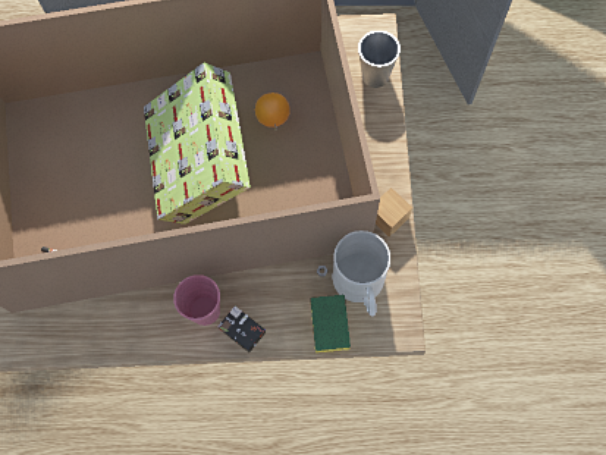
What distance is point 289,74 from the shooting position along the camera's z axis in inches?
54.12

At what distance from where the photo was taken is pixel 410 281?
48.91 inches

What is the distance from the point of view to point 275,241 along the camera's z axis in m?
1.145

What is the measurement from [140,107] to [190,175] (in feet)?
0.774

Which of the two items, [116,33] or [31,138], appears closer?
[116,33]

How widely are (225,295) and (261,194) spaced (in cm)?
18.7

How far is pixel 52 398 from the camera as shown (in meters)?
2.110

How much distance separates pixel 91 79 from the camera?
1.345 meters

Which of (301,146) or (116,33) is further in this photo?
(301,146)

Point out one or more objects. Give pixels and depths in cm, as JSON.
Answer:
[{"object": "box", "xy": [242, 329], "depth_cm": 119.4}, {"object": "block", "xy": [392, 212], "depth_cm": 123.0}, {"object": "cup", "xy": [198, 300], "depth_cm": 123.5}]

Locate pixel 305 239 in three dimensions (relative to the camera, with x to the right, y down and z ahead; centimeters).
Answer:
(0.5, 1.9, 116.6)

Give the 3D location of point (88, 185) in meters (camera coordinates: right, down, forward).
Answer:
(-0.371, -0.072, 1.308)

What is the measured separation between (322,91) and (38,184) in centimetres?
52.4

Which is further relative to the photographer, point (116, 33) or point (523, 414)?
point (523, 414)

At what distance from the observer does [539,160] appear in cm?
232.2

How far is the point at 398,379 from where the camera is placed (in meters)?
2.107

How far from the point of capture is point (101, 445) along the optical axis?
206.4 cm

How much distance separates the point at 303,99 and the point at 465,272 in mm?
1043
